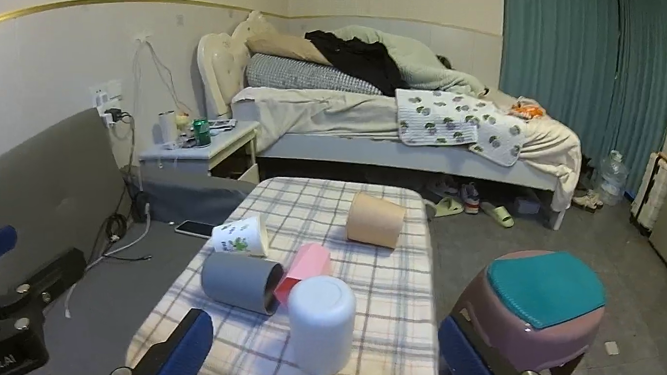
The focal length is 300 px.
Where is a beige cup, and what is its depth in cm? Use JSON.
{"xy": [373, 220], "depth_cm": 48.3}
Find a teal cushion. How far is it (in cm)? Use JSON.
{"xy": [543, 307], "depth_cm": 43.6}
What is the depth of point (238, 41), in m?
1.55
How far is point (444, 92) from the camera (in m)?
1.43
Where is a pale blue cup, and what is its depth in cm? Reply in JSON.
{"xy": [322, 324], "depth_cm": 27.2}
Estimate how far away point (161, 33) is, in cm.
102.8
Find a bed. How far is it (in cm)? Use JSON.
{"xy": [344, 116], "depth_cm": 143.1}
